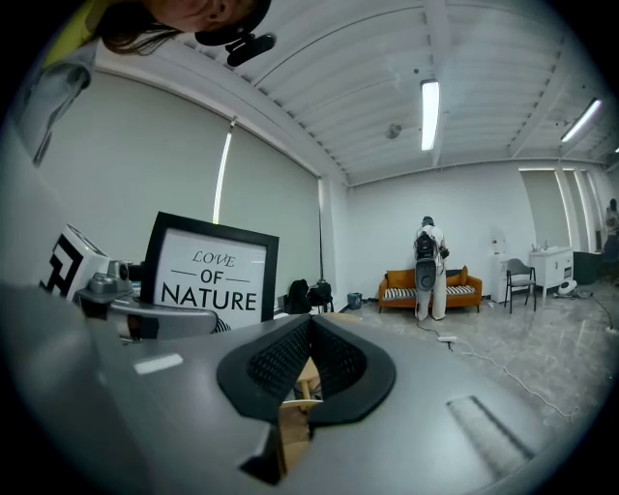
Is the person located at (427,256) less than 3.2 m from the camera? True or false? True.
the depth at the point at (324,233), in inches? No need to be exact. It's 101 in away.
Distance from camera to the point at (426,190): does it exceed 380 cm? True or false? False.
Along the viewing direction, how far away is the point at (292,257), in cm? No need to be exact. It's roughly 191 cm from the lens.
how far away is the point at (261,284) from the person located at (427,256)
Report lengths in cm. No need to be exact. Close to 233 cm.
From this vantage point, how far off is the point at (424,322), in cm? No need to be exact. Depth: 169 cm.
